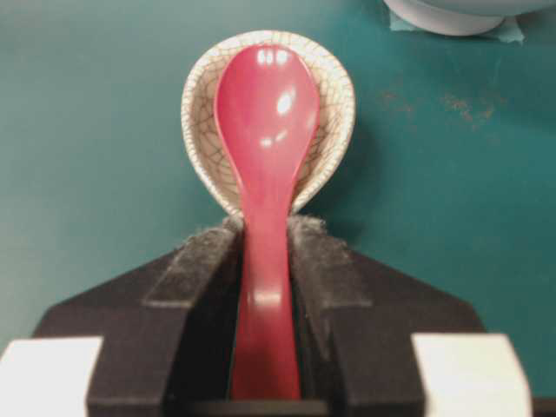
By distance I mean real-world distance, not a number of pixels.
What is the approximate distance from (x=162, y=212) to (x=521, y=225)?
0.135 meters

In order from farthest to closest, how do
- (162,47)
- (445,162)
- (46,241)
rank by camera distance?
1. (162,47)
2. (445,162)
3. (46,241)

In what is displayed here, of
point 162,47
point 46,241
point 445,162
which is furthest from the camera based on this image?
point 162,47

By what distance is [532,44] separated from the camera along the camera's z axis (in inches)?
10.92

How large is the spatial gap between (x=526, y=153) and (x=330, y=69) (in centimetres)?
9.1

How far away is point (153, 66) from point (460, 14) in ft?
0.467

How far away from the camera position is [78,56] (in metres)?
0.255

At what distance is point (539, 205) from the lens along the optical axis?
0.220m

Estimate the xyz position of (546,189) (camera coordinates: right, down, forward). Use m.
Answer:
(0.108, -0.011, 0.225)

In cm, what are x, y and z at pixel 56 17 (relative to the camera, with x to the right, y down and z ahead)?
(-10.4, -9.5, 26.9)

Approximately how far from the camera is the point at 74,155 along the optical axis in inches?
8.71

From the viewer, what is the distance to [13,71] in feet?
0.808

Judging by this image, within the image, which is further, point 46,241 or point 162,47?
point 162,47

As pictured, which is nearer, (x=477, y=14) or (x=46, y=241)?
(x=46, y=241)

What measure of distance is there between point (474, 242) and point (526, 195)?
0.034m

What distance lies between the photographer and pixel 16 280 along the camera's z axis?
0.188 metres

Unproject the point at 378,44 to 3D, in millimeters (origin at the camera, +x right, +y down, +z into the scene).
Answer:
(50, -82, 271)

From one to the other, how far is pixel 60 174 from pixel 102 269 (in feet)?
0.155

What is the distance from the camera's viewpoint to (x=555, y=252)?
0.681 ft

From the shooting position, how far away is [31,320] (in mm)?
180

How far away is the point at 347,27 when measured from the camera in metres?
0.277

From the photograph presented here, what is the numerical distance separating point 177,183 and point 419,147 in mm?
100
